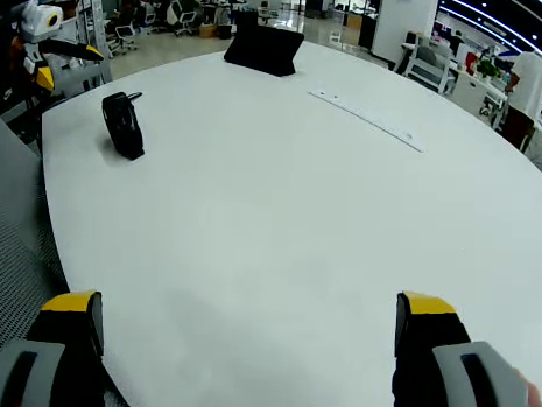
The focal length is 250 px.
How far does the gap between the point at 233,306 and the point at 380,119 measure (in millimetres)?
507

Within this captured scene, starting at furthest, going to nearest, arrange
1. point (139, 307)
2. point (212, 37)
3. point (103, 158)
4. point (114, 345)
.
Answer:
point (212, 37) → point (103, 158) → point (139, 307) → point (114, 345)

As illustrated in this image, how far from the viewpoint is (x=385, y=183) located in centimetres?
36.0

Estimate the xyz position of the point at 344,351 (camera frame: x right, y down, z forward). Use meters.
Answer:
(0.072, 0.139, 0.195)

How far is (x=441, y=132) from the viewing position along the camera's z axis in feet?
1.782

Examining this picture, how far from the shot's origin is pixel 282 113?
0.468 meters

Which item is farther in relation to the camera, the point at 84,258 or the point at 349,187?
the point at 349,187

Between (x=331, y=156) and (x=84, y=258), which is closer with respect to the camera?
(x=84, y=258)

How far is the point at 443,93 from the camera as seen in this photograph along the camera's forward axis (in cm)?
217.0

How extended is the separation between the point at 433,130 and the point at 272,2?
595.6 cm

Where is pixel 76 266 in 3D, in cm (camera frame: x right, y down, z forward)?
(-21.0, 7.6, 20.4)

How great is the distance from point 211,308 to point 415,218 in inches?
11.59

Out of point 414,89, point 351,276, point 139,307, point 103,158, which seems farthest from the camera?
point 414,89

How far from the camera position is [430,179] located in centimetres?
38.8

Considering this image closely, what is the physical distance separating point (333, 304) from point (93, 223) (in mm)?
287

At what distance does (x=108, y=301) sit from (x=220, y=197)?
0.180 m

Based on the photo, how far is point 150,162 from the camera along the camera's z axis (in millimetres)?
330

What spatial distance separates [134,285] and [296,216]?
0.649ft

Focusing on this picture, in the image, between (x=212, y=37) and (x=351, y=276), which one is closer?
(x=351, y=276)

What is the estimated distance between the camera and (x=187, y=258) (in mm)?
241

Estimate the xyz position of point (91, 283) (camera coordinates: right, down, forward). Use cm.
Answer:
(-18.1, 9.0, 19.7)

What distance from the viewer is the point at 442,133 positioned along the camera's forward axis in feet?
1.763

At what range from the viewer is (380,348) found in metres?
0.196
